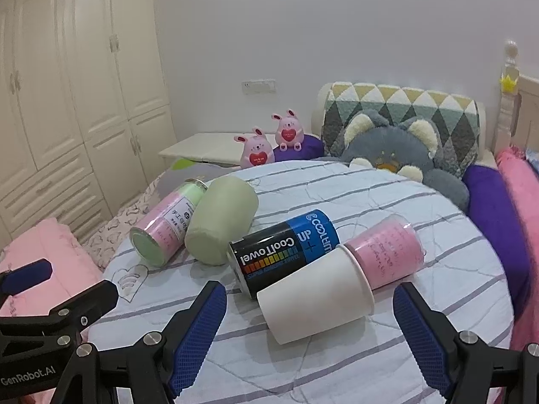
- Suppose the image were accidentally flipped left-to-right. On which side of centre would the patterned pillow at x=453, y=115 then be, right or left?
- Left
- Starting at the middle of the photo, does the path to the patterned pillow at x=453, y=115 head towards or away from the right border?
- Towards
- Would swinging the camera left bring the pink cup at x=387, y=251 closer to the middle of the image?
- No
